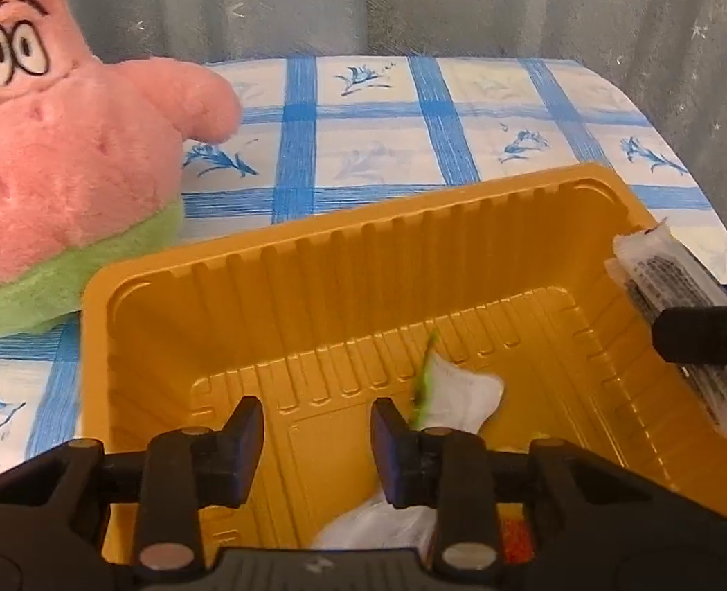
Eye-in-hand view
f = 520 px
- From where this photo was taken, how far away is the orange tray @ (221, 288)?
- 224 mm.
- Which one is deeper in the image, the surface at (617, 473) or the surface at (303, 403)?
- The surface at (303, 403).
- From the camera, how far is the green-edged snack packet @ (453, 399)?
- 232 mm.
- The surface at (717, 470) or the surface at (338, 168): which one is nearer the camera?
- The surface at (717, 470).
- How much distance separates the camera from the surface at (367, 280)?
- 246 mm.
